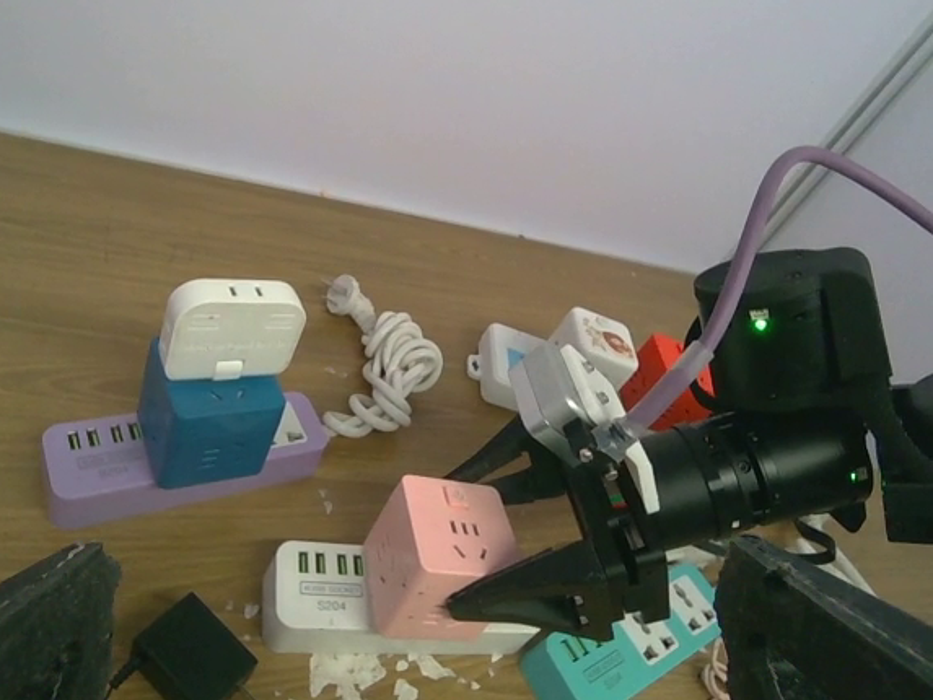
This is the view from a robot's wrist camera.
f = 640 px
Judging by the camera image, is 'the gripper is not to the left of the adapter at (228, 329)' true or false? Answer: true
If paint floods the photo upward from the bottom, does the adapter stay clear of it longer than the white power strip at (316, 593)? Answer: yes
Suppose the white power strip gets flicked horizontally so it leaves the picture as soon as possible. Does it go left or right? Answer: left
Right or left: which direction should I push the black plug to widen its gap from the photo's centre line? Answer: left
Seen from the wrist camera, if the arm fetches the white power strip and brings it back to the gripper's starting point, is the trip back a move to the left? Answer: no
